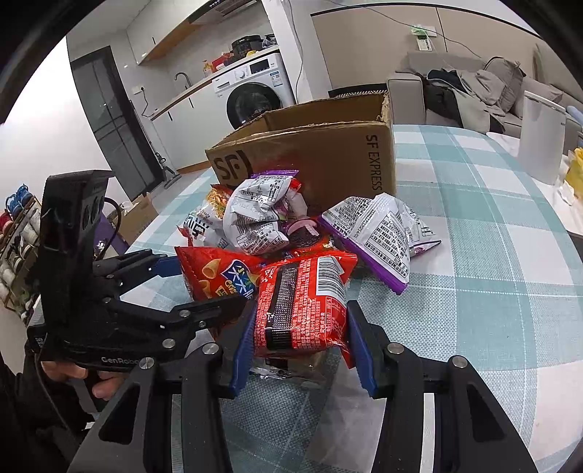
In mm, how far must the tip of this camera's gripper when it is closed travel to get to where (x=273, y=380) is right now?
59

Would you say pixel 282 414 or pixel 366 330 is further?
pixel 282 414

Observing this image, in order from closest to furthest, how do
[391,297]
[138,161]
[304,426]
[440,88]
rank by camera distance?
[304,426] → [391,297] → [440,88] → [138,161]

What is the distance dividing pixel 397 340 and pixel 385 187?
13.4 centimetres

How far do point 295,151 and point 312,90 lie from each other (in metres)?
1.595

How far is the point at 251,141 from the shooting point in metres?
0.203

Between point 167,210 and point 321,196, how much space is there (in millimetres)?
383

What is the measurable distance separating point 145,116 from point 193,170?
39.29 inches

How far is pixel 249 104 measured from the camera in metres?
1.540

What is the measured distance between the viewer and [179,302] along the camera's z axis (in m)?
0.217

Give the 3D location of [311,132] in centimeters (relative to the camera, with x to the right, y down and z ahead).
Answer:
(0.8, -10.4, 17.6)

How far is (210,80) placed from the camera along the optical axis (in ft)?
4.652

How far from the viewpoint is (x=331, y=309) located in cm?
10.3

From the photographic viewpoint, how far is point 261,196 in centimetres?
18.1

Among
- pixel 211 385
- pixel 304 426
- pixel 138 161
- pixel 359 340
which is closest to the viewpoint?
pixel 211 385

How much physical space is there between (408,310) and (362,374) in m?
0.094

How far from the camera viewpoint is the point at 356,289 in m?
0.177

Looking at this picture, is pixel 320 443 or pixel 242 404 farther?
pixel 242 404

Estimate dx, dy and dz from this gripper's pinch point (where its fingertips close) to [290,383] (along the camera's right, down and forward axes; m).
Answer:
(-0.009, 0.054, 0.005)

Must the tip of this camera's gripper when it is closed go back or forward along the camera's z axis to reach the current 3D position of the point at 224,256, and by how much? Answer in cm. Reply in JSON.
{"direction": "forward", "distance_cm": 3.7}

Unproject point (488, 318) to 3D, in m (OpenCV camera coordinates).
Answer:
(0.141, 0.051, 0.120)

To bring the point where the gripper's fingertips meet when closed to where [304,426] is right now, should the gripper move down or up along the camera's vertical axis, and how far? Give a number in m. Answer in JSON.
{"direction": "down", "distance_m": 0.075}

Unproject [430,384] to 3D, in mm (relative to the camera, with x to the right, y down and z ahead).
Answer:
(47, 48, 61)

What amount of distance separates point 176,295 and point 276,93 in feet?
5.449

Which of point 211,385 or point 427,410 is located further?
point 427,410

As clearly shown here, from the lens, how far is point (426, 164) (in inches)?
11.41

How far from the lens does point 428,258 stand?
0.177m
